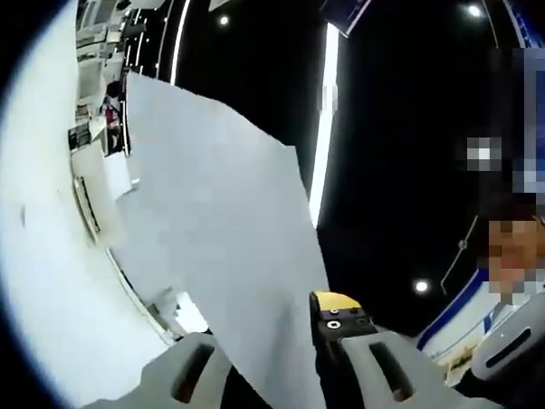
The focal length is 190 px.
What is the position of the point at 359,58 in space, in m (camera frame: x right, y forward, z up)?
(0.841, 1.339, 1.470)

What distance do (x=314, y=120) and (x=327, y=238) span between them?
1.540 meters

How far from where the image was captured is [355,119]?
1.696 m

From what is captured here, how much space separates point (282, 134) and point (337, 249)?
1717 millimetres

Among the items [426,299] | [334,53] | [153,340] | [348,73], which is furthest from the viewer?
[426,299]

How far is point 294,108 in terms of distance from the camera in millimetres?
2093

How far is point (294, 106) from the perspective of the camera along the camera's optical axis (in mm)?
2076

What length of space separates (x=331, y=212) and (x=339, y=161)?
0.661 meters

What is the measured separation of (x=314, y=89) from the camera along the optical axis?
1.840 m

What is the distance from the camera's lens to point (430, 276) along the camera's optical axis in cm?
166.0

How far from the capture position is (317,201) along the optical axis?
6.303ft

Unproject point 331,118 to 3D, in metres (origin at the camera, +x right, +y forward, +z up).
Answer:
(0.517, 1.517, 0.762)

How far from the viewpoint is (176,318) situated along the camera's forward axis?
1.904m

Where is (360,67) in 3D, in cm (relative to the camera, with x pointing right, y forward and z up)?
(85.3, 138.9, 137.8)

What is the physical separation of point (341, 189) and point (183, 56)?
3.921 metres

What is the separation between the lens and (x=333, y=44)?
3.912 ft

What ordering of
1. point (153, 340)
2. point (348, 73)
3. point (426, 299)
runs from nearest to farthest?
point (153, 340), point (348, 73), point (426, 299)

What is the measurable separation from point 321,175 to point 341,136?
1.762 ft

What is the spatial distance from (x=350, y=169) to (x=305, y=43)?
5.240 ft

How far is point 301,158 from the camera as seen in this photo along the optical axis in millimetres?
2332

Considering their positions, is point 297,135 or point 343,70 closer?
point 343,70

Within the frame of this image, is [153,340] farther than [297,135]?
No

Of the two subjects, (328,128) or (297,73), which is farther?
(297,73)
